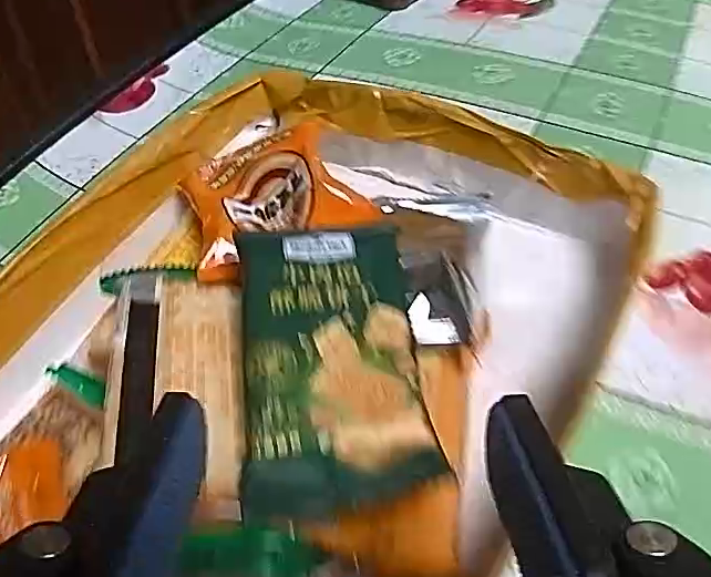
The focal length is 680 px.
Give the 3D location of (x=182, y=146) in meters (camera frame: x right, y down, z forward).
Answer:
(-0.072, -0.059, 0.274)

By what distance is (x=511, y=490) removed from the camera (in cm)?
10.3

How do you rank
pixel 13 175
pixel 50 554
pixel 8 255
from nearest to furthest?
pixel 50 554
pixel 8 255
pixel 13 175

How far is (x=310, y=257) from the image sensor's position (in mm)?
200

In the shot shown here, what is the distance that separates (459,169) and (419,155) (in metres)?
0.019

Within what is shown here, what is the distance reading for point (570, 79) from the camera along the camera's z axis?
35.1 centimetres

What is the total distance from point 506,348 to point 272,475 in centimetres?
10.3

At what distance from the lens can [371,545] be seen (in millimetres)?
170

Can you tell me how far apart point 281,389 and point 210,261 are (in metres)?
0.066

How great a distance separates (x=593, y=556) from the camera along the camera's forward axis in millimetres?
77

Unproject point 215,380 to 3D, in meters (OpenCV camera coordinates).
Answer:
(-0.039, 0.026, 0.189)

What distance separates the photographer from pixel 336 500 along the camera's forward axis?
6.31 inches

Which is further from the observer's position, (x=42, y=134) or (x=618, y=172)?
(x=42, y=134)

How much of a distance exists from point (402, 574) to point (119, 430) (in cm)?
8.4

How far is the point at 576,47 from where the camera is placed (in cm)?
37.5

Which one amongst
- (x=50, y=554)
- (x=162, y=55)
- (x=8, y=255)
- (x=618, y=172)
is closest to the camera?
(x=50, y=554)

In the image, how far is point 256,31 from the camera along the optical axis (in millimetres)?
433

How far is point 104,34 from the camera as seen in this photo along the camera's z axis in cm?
116.1

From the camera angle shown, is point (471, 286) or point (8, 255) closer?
point (471, 286)

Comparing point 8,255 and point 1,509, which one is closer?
point 1,509

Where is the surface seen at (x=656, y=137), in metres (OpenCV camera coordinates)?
(0.148, -0.071, 0.306)

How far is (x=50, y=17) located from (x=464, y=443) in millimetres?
1135

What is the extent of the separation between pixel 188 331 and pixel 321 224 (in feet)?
0.190
